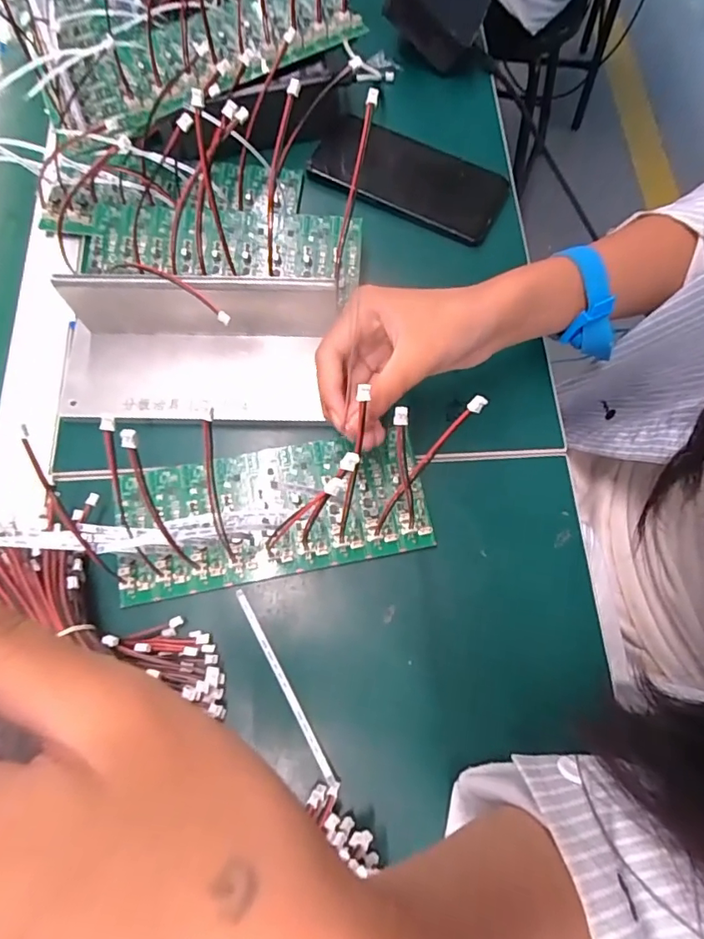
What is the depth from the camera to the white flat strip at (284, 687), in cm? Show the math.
Edge pixels: (236, 590), (337, 790)
Physical span across the view: about 13.2 cm
Span in the image = sqrt((337 - 236)^2 + (790 - 590)^2) = 224 px
Focal length: about 510 px
Distance from the camera = focal length * physical span / span in the image = 510 * 13.2 / 224 = 30.1 cm
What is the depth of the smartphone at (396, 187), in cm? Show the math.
Edge pixels: (320, 140), (498, 216)
Physical span across the view: about 15.9 cm
Span in the image = sqrt((498 - 320)^2 + (216 - 140)^2) = 194 px
Distance from the camera = focal length * physical span / span in the image = 510 * 15.9 / 194 = 41.8 cm
